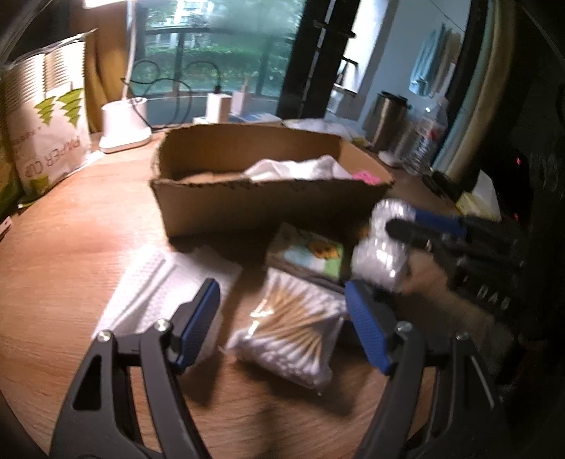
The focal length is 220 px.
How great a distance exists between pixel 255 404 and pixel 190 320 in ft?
0.29

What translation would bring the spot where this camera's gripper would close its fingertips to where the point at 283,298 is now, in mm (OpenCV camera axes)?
(2, 15, 16)

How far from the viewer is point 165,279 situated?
0.15 metres

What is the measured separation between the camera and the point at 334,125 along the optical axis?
1.518 feet

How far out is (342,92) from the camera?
184.1 cm

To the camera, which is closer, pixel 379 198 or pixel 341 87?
pixel 379 198

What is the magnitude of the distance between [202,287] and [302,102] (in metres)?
0.62

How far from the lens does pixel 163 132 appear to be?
1.171ft

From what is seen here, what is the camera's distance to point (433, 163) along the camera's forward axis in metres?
0.90

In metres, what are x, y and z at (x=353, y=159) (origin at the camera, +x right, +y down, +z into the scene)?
(0.110, -0.103, 0.302)

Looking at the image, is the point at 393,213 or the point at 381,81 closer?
the point at 393,213

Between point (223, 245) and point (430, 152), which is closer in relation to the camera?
point (223, 245)

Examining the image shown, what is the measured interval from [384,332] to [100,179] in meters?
0.35

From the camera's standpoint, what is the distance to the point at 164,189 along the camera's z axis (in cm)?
14.4

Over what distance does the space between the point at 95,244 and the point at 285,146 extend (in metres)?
0.27

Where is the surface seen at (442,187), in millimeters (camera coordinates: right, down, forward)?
(441, -110, 456)

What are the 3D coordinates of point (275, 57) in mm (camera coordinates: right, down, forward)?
(-12, -470, 458)

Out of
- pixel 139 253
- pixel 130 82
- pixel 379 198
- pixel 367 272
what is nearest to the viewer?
pixel 367 272

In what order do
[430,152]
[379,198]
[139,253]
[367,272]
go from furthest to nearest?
1. [430,152]
2. [379,198]
3. [139,253]
4. [367,272]

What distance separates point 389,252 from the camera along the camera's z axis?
14.3cm

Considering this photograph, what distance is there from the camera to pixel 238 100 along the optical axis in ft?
1.32

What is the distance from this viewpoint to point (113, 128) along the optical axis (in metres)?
0.27

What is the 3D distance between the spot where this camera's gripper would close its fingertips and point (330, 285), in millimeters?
58

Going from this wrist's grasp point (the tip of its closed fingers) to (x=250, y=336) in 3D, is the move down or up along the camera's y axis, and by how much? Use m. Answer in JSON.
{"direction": "down", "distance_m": 0.032}

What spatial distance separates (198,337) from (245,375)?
0.07 metres

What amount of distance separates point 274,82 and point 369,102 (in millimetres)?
1981

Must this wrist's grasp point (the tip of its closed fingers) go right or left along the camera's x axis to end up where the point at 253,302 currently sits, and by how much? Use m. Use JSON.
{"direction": "left", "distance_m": 0.022}
